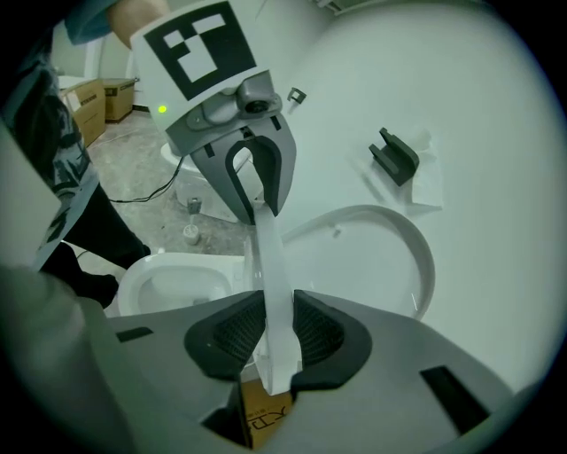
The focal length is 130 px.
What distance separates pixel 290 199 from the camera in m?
0.886

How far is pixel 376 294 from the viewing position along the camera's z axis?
0.802ft

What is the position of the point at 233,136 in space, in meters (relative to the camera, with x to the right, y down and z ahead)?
(-0.042, -0.078, 0.102)

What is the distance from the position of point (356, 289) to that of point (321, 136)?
0.822m

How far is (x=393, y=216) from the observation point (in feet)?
0.801

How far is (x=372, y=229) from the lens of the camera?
0.945ft

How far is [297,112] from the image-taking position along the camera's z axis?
98.9 cm

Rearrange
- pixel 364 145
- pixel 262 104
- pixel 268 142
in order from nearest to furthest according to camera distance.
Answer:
pixel 262 104 → pixel 268 142 → pixel 364 145

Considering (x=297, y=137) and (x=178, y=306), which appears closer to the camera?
(x=178, y=306)

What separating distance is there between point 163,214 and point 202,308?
1.133 meters

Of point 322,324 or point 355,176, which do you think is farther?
point 355,176

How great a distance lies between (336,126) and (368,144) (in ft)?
0.886

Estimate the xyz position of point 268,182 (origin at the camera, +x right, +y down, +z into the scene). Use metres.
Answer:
(-0.015, -0.051, 0.155)

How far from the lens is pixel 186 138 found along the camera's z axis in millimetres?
83

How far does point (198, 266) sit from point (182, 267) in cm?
6.8

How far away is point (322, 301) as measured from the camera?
82 mm

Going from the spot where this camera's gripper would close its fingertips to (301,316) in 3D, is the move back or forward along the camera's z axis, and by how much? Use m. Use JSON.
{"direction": "back", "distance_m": 0.020}

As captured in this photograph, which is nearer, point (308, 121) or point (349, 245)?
point (349, 245)

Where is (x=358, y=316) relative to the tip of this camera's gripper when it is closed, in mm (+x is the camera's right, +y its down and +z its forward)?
(47, -6, -50)

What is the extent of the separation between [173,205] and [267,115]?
1.154 m

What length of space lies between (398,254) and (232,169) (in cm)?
34.1

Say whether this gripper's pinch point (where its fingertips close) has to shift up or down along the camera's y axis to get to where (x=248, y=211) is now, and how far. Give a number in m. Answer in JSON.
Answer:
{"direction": "up", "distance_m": 0.068}

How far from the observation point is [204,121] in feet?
0.259

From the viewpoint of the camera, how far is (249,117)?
0.095 metres

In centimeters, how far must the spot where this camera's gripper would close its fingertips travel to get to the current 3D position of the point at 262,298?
1.3

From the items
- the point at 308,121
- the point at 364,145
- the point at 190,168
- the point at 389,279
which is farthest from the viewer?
the point at 308,121

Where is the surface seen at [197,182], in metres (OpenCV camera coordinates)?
(-0.527, -0.267, 0.737)
